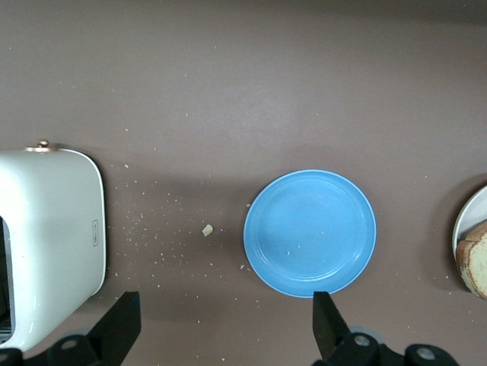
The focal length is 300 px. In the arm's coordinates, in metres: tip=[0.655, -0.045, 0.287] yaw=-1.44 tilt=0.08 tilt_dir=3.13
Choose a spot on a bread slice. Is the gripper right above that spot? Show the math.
Bread slice: at (472, 248)
Spot straight below the gripper: (241, 195)
Error right in the image ≈ 0.337 m
Error up in the image ≈ -0.077 m
Image right, in the arm's axes = (cos(yaw), sin(yaw)) = (cos(-1.44), sin(-1.44)) = (0.130, -0.991)
Image up, in the arm's axes = (-sin(yaw), cos(yaw)) = (0.991, 0.130)
Move = error right × image right + error up × image up = 0.337 × (0.130, -0.991) + (-0.077) × (0.991, 0.130) = (-0.032, -0.344) m
New position = tip + move = (0.655, -0.045) + (-0.032, -0.344) = (0.623, -0.389) m
Distance to move = √((-0.032)² + (-0.344)²) = 0.345 m
Lined up (within 0.02 m)? 0.345 ≥ 0.02, so no
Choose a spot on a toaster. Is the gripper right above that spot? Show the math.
Toaster: at (53, 252)
Spot straight below the gripper: (241, 195)
Error right in the image ≈ -0.208 m
Error up in the image ≈ -0.034 m
Image right, in the arm's axes = (cos(yaw), sin(yaw)) = (cos(-1.44), sin(-1.44)) = (0.130, -0.991)
Image up, in the arm's axes = (-sin(yaw), cos(yaw)) = (0.991, 0.130)
Move = error right × image right + error up × image up = -0.208 × (0.130, -0.991) + (-0.034) × (0.991, 0.130) = (-0.061, 0.202) m
New position = tip + move = (0.655, -0.045) + (-0.061, 0.202) = (0.594, 0.157) m
Distance to move = √((-0.061)² + 0.202²) = 0.211 m
Lined up (within 0.02 m)? 0.211 ≥ 0.02, so no
